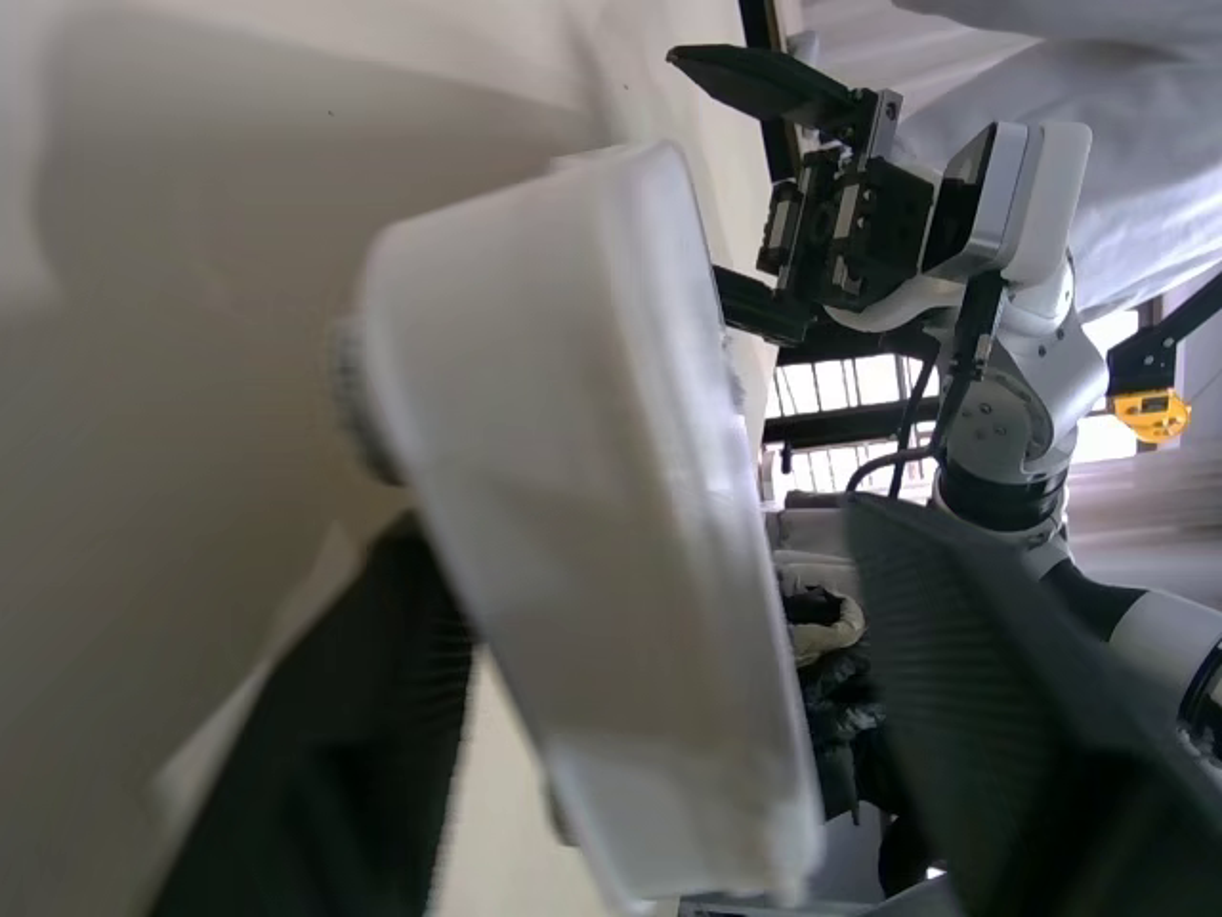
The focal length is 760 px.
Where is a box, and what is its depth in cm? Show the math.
Pixel: (592, 533)
Edge pixels: (451, 583), (760, 511)
Span in the image = √((760 − 451)² + (583 − 511)²) = 317 px
True span ≈ 3.1 cm
Distance = focal length × true span / span in the image = 760 × 3.1 / 317 = 7.4 cm
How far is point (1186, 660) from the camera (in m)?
0.344
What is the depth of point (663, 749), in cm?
7.7
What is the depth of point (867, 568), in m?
0.094
